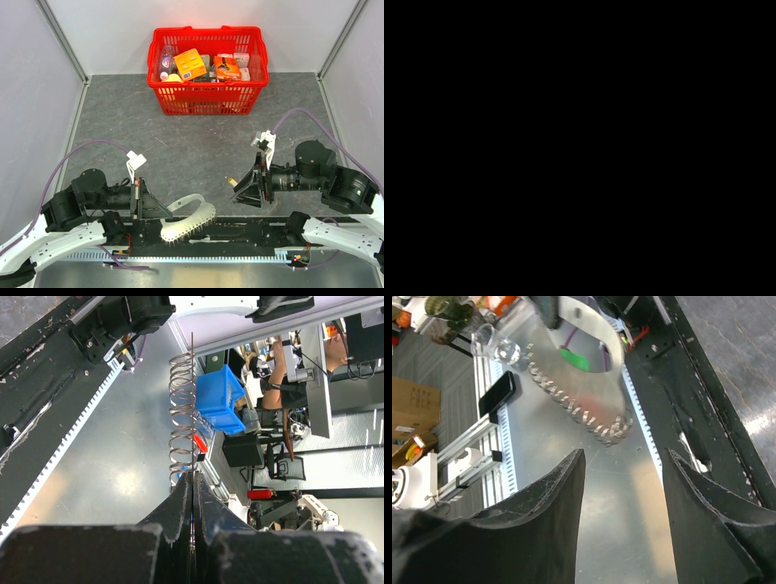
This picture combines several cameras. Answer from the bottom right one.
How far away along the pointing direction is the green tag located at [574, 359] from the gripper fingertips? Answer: I'd say 115 millimeters.
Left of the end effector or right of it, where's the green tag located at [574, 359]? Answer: The green tag located at [574, 359]? left.
